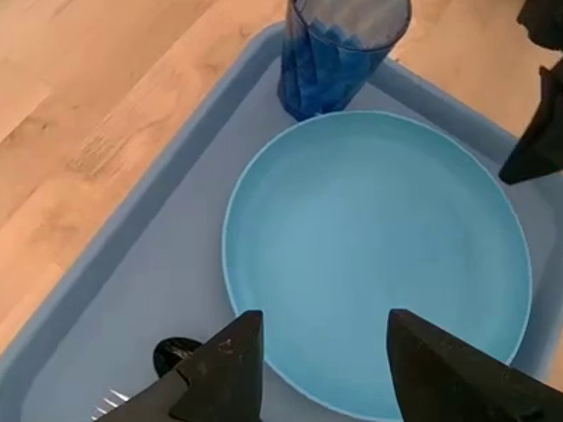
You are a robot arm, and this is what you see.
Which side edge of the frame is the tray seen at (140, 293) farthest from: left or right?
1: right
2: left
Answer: 1
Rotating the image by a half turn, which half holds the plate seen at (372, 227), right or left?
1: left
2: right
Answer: 1
